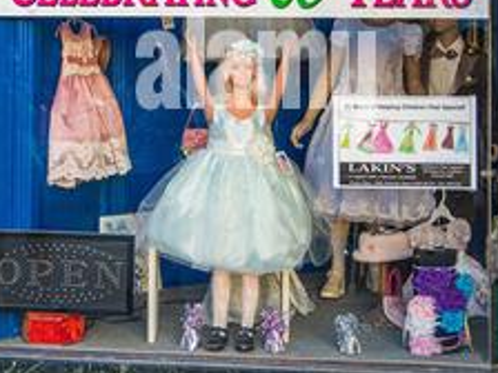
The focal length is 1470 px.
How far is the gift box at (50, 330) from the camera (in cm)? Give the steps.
Endpoints: (22, 327), (86, 329)
Actual size: about 26.3 cm
Size in pixels = sqrt((86 - 22)^2 + (329 - 327)^2) = 64 px
Distance = focal length * actual size / size in pixels = 1470 * 26.3 / 64 = 604.1 cm
